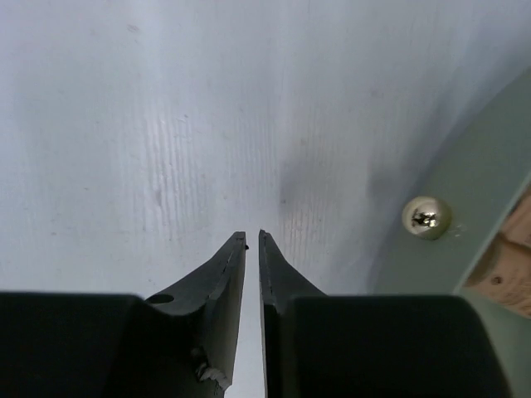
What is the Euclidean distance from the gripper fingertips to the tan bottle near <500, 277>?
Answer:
0.141 meters
